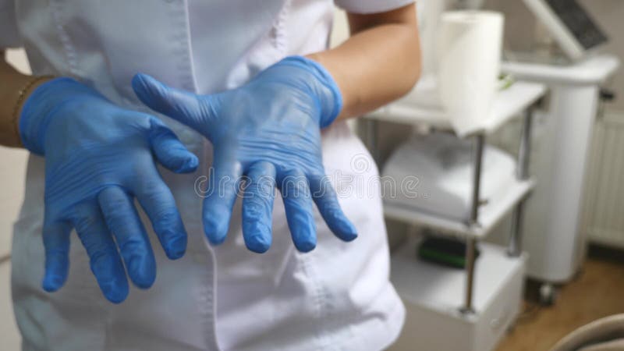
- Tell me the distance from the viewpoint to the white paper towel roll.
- ~163.5 centimetres
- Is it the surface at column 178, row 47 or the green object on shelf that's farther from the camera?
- The green object on shelf
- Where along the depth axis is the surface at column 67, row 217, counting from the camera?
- ~104.4 centimetres
